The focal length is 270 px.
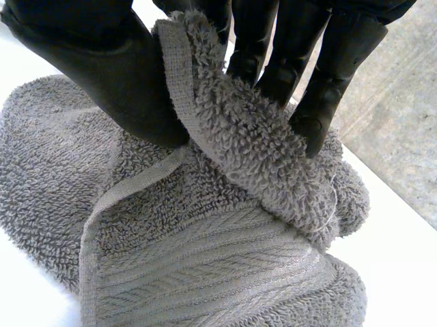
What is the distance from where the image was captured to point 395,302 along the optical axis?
358 mm

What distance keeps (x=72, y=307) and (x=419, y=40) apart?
73.7cm

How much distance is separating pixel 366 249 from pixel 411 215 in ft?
0.679

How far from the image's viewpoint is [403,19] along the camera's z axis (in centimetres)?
56.7

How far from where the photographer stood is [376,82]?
1.988 ft

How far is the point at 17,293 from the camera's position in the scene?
0.234 m

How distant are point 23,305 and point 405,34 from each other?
2.520 feet

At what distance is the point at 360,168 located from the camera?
0.596 m

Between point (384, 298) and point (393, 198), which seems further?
point (393, 198)

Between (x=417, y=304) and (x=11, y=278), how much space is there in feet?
1.600

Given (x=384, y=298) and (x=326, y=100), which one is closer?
(x=326, y=100)

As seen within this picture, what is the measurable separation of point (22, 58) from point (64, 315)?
0.385 meters

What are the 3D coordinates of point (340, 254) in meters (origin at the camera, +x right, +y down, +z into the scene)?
(0.175, 0.131, 0.376)

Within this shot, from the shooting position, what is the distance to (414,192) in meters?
0.559

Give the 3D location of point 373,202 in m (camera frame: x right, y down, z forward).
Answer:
(0.302, 0.078, 0.511)

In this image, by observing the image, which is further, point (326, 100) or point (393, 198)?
point (393, 198)

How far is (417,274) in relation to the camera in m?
0.408

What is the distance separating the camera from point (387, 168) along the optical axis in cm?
59.3

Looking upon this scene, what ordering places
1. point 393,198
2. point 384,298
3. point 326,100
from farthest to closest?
1. point 393,198
2. point 384,298
3. point 326,100

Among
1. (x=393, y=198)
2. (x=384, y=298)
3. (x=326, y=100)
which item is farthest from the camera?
(x=393, y=198)

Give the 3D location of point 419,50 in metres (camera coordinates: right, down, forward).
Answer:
(0.418, -0.230, 0.549)

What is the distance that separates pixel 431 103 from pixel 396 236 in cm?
28.7

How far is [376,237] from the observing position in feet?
1.425
